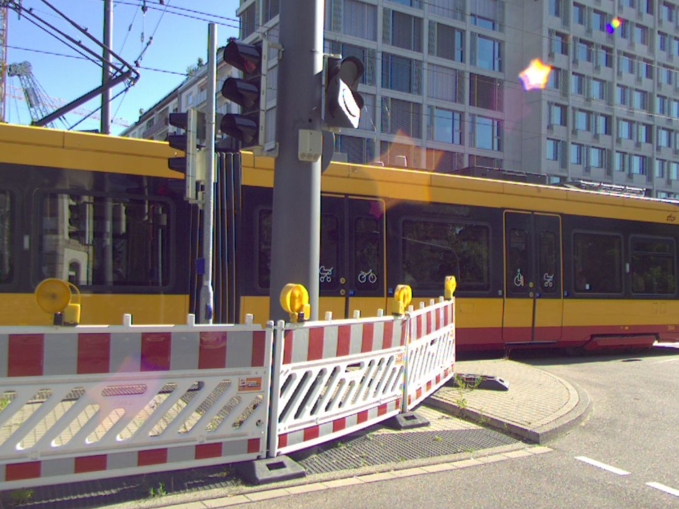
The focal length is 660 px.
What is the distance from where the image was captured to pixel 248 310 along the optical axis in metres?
9.70

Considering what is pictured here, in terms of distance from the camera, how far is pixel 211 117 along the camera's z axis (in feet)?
27.0

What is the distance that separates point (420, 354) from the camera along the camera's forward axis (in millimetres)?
7273

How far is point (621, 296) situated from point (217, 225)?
850cm

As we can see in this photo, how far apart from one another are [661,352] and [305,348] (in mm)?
10446

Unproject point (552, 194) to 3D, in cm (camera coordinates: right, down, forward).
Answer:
(411, -112, 1309)

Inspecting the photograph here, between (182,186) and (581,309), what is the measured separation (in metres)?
8.86

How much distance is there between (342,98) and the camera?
5.23 meters

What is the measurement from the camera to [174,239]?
9.35 meters

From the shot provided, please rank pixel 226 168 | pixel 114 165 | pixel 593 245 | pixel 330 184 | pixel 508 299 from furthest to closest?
pixel 593 245 → pixel 508 299 → pixel 330 184 → pixel 226 168 → pixel 114 165

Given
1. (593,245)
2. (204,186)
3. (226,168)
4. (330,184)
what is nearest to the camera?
(204,186)

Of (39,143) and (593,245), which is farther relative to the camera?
(593,245)

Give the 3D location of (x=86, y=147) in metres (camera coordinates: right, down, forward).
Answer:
(-3.41, -1.38, 8.64)

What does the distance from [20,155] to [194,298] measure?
2.93m

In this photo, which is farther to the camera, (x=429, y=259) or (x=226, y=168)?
(x=429, y=259)

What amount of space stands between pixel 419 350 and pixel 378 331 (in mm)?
1033

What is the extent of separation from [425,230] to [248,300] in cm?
482

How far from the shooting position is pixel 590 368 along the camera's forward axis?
10563 mm

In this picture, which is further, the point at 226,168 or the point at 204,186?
the point at 226,168

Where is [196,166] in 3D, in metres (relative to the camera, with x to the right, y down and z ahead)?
(-1.83, -1.08, 8.29)

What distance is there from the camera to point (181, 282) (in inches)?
371

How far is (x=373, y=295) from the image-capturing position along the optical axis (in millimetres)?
10863

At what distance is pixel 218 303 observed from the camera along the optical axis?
9514mm
